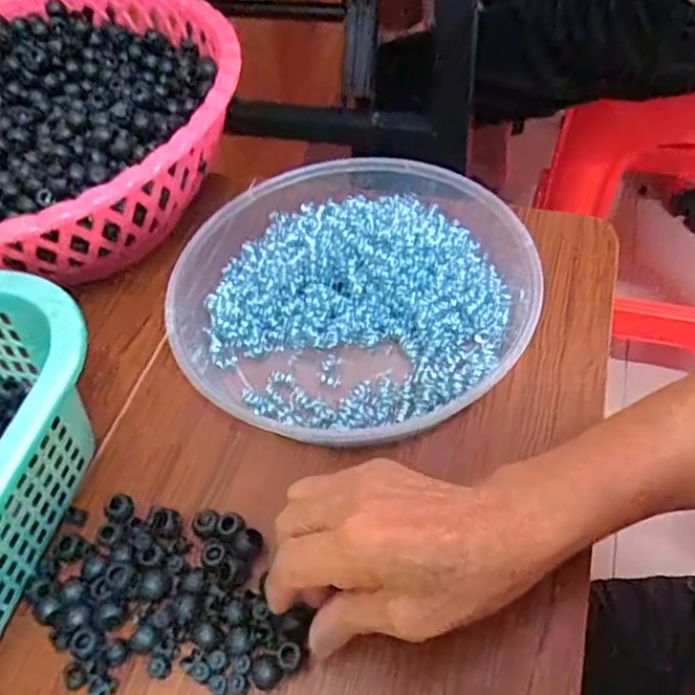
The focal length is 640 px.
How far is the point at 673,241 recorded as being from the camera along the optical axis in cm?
125.5

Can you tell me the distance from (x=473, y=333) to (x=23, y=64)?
16.00 inches

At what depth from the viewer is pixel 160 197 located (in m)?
0.43

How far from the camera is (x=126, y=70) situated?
52.6 centimetres

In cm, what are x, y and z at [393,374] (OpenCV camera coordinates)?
(2.9, 1.7, 39.4)

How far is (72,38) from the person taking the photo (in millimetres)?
530

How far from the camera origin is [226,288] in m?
0.44

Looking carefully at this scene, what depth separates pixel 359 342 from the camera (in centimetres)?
41.1

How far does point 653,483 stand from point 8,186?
440mm

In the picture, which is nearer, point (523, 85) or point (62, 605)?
point (62, 605)

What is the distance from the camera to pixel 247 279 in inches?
17.23

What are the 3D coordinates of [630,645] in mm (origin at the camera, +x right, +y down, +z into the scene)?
(188, 198, 411)

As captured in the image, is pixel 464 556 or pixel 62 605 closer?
pixel 464 556

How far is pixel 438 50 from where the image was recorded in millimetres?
716

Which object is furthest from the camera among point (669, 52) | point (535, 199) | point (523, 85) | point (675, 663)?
point (535, 199)

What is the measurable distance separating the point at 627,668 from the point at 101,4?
658 mm

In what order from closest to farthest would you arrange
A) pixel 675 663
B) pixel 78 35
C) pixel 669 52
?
pixel 675 663 < pixel 78 35 < pixel 669 52

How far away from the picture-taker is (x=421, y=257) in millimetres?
406

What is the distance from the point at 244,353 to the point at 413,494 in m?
0.18

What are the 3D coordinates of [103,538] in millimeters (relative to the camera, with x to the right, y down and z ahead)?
(-132, 104, 350)

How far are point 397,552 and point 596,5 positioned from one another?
2.032 ft

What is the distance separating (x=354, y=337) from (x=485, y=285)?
90 mm

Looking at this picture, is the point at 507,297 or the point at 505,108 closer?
the point at 507,297
